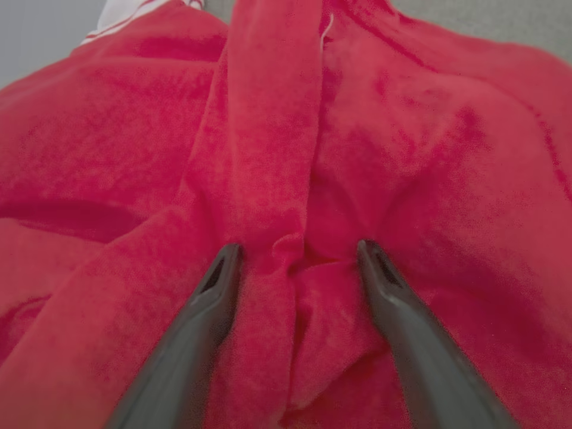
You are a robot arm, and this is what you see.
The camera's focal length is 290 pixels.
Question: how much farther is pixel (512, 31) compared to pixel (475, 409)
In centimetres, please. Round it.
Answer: 12

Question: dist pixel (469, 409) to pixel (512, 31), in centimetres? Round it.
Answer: 22

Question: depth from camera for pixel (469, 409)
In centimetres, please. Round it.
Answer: 5

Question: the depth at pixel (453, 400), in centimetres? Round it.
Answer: 5

